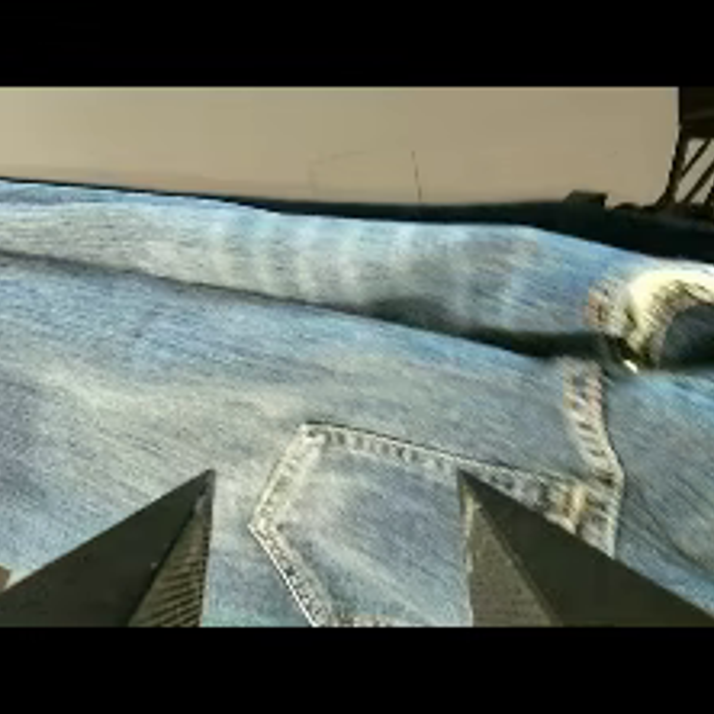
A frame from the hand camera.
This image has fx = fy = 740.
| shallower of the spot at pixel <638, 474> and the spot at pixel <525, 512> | the spot at pixel <525, 512> |
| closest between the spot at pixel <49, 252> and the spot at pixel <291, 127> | the spot at pixel <291, 127> |
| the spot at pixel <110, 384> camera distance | 37.7 cm |
